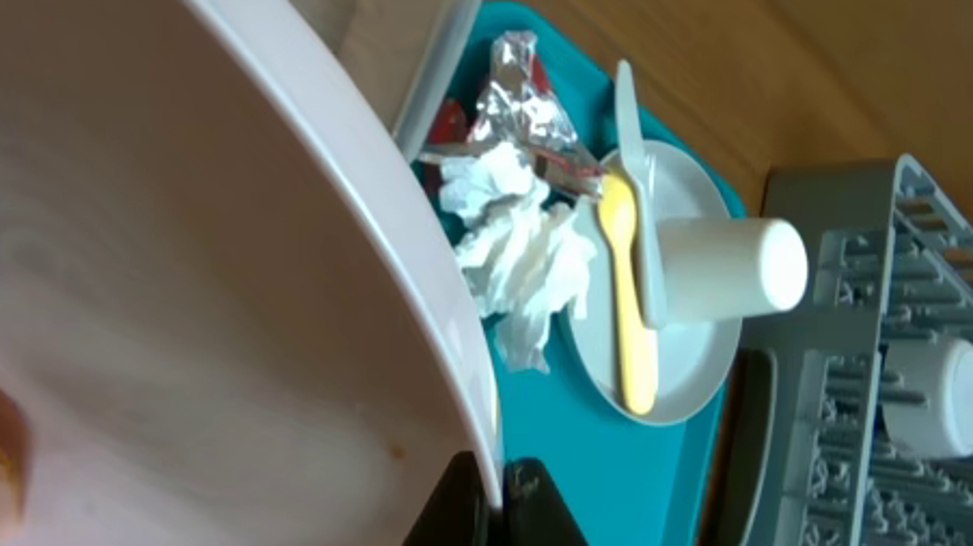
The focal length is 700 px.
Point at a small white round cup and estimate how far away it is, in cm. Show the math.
Location: (736, 268)
Opposite edges: (662, 273), (806, 258)
Size in pixels = sqrt((806 - 662)^2 + (273 - 258)^2) = 145 px
Real size: about 9.0 cm
Distance from the camera = focal length * real size / size in pixels = 700 * 9.0 / 145 = 43.4 cm
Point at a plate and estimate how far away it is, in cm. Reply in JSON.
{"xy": [697, 346], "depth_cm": 50.4}
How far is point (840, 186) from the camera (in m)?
0.564
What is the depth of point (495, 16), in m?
0.402
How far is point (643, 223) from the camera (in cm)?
45.0
